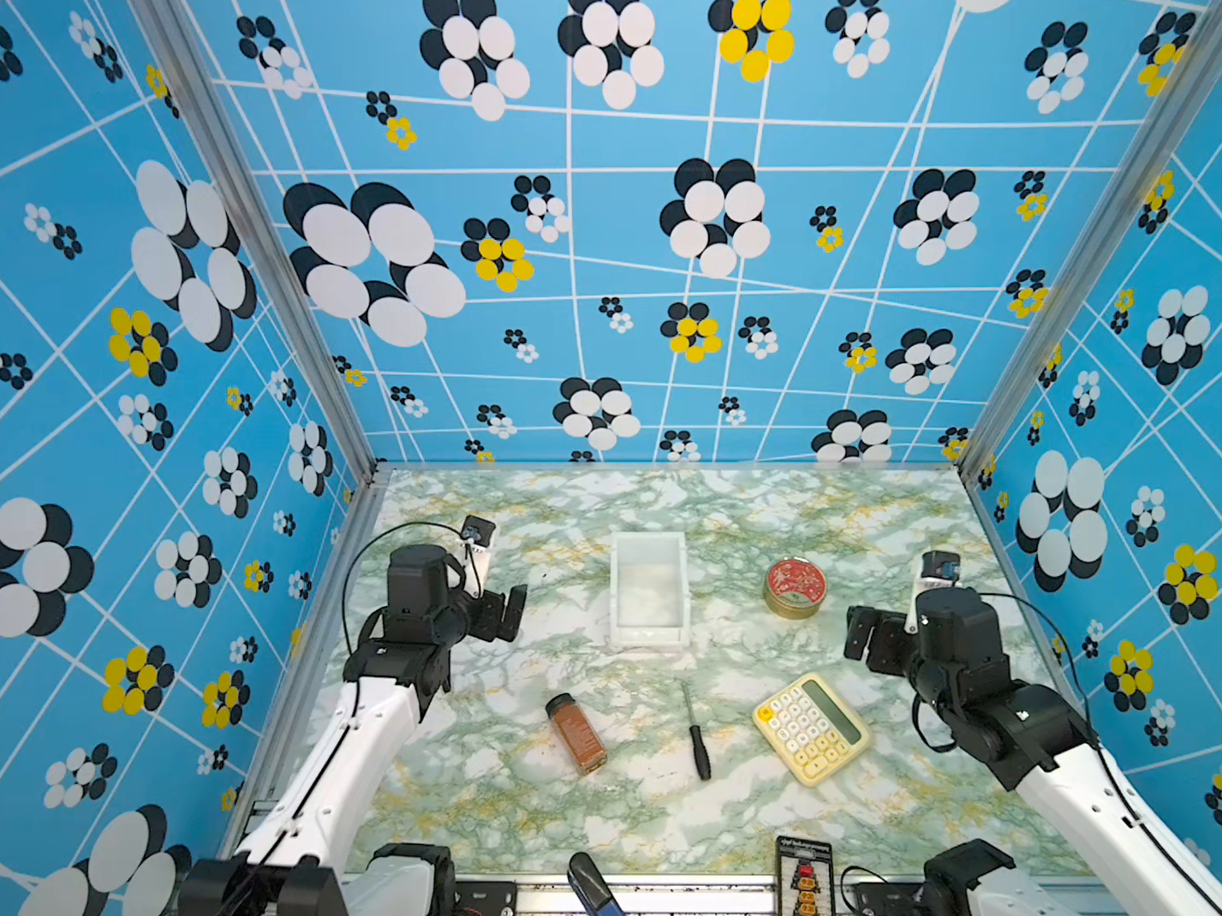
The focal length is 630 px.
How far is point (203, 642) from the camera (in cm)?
80.7
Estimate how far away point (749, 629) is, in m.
1.01
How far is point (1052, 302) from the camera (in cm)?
97.5
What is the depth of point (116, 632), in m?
0.68
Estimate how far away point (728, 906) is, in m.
0.78
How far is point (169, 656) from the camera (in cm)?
75.2
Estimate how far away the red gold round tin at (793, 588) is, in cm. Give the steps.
Actual size ≈ 10.0 cm
Edges: (770, 565), (816, 611)
Apparent size = √((816 − 770)² + (611 − 565)²) = 65 px
Distance from the camera = focal length × actual size / apparent size = 630 × 10.0 / 65 = 96.9 cm
